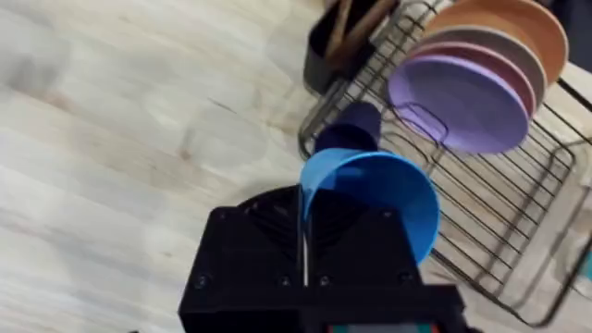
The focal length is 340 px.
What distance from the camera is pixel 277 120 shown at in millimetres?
482

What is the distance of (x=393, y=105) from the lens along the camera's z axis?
49.1cm

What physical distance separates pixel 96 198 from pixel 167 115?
139mm

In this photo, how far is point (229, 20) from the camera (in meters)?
0.486

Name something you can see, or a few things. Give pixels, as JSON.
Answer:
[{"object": "light blue cup", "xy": [375, 198]}, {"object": "navy cup", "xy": [351, 130]}]

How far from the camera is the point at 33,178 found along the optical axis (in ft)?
1.379

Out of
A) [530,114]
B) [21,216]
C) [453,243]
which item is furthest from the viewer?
[453,243]

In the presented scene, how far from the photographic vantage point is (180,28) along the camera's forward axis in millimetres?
472

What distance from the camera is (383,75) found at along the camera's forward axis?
51.7 cm

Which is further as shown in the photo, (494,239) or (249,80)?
(494,239)

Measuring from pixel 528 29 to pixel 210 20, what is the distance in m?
0.413

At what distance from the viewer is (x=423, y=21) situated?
1.752 ft

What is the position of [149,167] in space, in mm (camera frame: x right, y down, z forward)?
(-198, 8, 445)

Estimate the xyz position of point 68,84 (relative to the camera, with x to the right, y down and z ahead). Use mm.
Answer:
(-300, -100, 439)

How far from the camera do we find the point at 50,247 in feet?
1.366

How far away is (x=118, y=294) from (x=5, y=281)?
0.423ft

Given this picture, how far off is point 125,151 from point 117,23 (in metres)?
0.176

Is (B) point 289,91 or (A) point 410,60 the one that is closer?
(A) point 410,60
